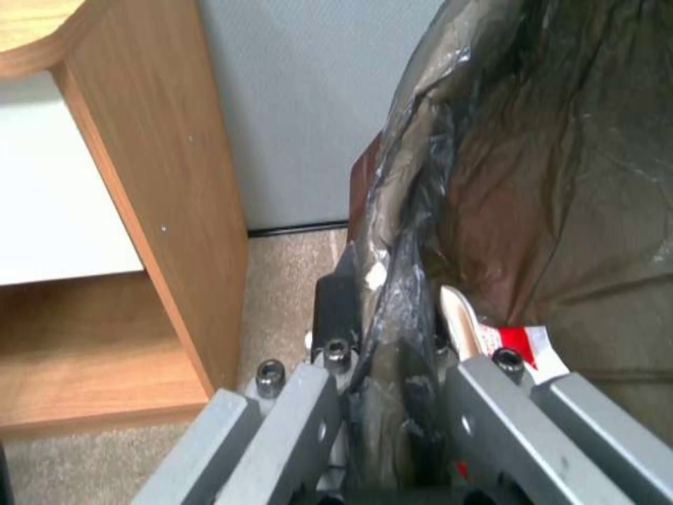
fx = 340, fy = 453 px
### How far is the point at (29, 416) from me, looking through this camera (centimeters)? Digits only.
49.2

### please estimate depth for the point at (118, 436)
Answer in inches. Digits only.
21.5

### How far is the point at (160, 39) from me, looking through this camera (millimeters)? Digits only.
367

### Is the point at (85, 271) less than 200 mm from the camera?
no

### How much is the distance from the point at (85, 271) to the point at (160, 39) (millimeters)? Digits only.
198

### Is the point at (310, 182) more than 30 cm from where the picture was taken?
yes

